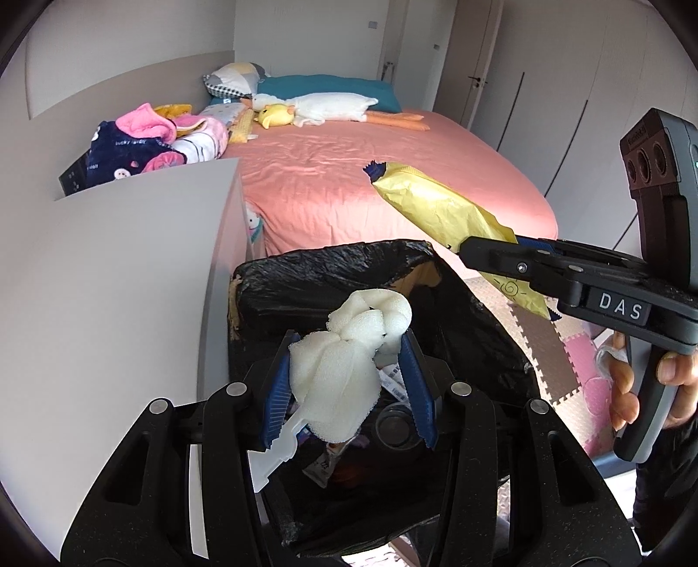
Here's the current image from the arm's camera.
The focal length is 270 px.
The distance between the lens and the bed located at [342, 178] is 94.9 cm.
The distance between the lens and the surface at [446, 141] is 138.5 cm.
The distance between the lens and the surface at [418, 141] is 130.7 cm.
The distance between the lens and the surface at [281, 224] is 84.6 cm.
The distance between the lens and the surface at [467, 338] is 37.4 cm.
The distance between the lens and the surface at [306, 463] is 34.9 cm.
